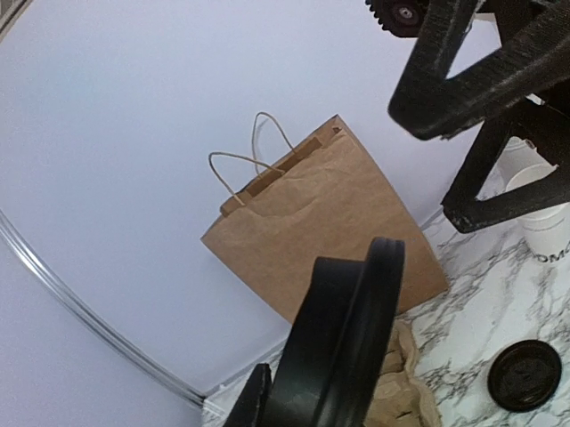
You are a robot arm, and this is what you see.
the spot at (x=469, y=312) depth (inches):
14.6
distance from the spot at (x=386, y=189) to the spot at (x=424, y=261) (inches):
5.3
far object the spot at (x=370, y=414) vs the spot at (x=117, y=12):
spot at (x=117, y=12)
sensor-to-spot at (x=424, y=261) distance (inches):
16.2
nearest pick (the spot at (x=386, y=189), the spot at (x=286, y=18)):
spot at (x=386, y=189)
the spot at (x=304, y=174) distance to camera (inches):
14.2
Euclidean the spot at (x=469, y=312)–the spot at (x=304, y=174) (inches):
12.2
